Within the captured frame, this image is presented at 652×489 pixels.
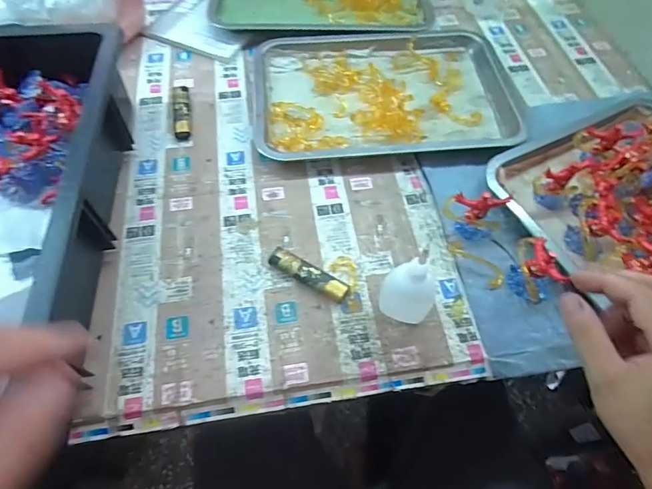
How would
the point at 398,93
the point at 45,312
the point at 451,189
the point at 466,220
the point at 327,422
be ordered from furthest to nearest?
the point at 327,422 > the point at 398,93 > the point at 451,189 > the point at 466,220 > the point at 45,312

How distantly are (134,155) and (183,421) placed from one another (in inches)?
11.31

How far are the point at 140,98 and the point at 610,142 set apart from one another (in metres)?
0.535

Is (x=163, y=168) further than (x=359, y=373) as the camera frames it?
Yes

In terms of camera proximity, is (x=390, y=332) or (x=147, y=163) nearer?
(x=390, y=332)

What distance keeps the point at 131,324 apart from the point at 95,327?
0.029 metres

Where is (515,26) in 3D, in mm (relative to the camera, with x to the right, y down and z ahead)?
(274, -316, 597)

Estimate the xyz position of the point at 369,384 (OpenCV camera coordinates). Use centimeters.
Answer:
(3.7, 11.7, 34.7)

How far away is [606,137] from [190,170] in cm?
44.3

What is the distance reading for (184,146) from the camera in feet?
1.533

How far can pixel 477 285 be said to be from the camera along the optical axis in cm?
38.7

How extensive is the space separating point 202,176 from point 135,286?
136 mm

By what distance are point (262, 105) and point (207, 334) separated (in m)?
0.267

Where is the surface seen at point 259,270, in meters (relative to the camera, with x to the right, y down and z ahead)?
(-0.063, 0.025, 0.392)

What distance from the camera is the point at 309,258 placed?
40.1 centimetres

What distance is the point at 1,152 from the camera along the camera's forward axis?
0.403 m

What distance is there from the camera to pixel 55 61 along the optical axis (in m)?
0.462

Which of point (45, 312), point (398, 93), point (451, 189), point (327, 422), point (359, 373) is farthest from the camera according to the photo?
point (327, 422)

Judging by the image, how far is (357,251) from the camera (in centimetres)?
40.5

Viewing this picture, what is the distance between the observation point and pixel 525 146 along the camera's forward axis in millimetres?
455

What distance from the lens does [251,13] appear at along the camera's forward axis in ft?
1.903

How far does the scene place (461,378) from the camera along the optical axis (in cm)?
35.4

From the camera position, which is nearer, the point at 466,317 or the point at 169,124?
the point at 466,317
